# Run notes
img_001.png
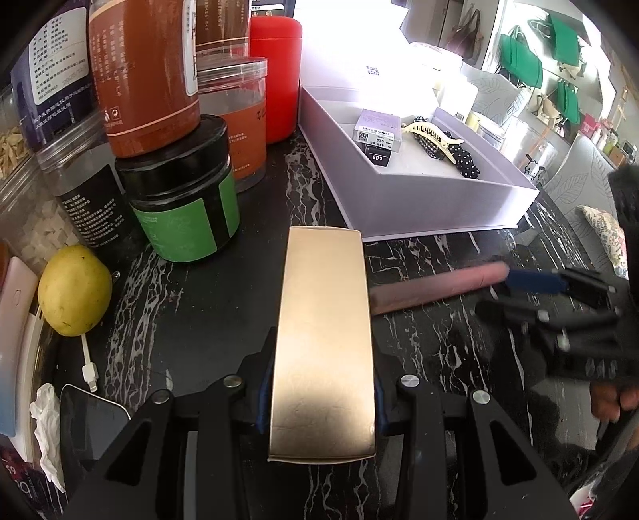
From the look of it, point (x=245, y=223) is 17.4 centimeters from the camera.
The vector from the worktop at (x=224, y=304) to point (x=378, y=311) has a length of 9.1 centimeters.
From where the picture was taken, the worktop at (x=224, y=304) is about 13.6 centimeters away.
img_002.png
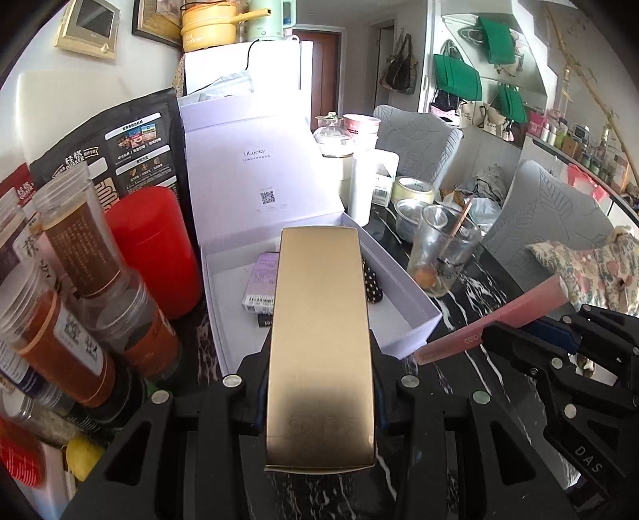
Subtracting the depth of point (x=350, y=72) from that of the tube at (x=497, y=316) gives -240.1 centimeters.
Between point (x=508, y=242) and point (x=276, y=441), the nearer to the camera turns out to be point (x=276, y=441).
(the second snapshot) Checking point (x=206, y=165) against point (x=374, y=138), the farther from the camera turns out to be point (x=374, y=138).
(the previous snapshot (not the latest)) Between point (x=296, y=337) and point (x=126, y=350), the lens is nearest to point (x=296, y=337).
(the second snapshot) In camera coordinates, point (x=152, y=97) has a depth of 21.3 centimeters.
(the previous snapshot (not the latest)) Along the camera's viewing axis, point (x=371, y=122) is 22.9 centimeters out.
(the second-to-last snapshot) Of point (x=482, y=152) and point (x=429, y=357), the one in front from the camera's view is point (x=429, y=357).
